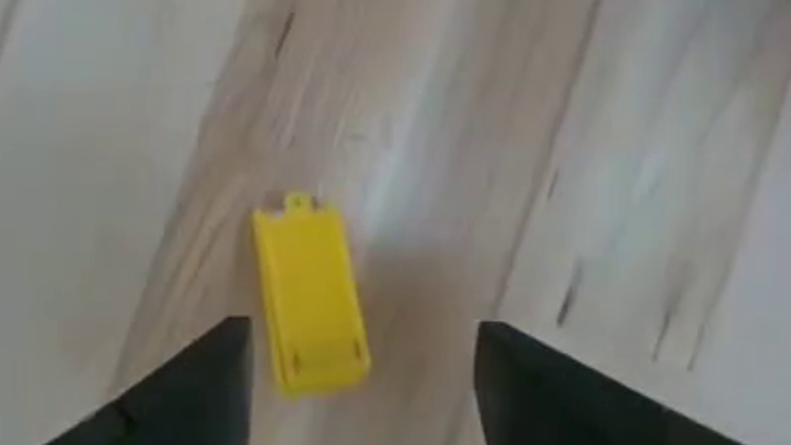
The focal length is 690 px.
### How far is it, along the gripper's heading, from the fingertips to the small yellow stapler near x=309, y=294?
About 25 millimetres, forward only.

